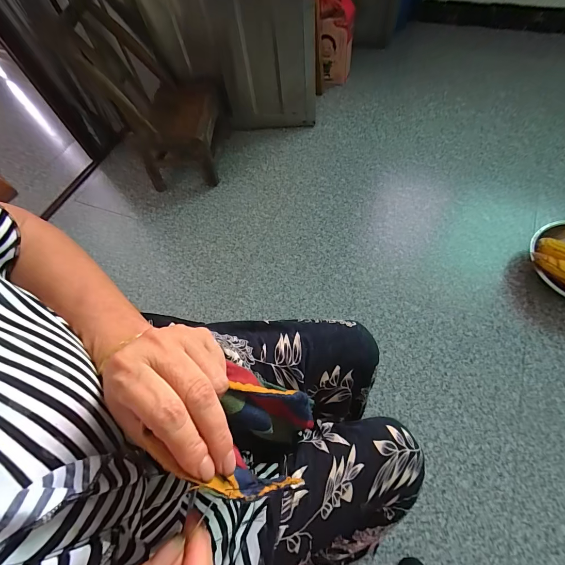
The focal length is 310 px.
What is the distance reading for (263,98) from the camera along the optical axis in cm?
123.4

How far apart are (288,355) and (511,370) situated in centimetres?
68.8

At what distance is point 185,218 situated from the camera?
1104 millimetres

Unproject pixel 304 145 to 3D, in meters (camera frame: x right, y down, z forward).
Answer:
(0.087, -0.543, 1.243)

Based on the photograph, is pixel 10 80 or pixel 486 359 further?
pixel 10 80

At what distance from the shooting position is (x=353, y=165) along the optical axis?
1.195 meters

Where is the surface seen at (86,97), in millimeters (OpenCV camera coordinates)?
(-693, -653, 1119)

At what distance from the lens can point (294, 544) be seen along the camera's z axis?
12.81 inches

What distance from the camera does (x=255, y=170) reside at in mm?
1181

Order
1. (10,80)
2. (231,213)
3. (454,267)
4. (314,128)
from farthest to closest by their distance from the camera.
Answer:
(10,80) > (314,128) > (231,213) > (454,267)

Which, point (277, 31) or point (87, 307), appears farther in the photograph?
point (277, 31)

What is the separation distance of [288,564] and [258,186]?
3.473 ft

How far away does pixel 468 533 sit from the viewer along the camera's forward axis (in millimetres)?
630

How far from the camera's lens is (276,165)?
1.191m

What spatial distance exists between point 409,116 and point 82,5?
3.888ft

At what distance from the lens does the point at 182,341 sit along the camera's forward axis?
0.185 meters

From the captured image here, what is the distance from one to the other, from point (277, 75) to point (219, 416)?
128.5 centimetres

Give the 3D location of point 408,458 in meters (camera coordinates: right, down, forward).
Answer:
(0.152, 0.214, 0.369)

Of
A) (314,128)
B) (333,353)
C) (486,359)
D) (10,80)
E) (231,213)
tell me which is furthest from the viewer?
(10,80)

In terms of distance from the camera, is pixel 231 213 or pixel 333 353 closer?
pixel 333 353

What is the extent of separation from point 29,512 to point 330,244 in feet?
3.116

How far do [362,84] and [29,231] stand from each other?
1.536 m

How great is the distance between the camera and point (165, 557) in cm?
15.3
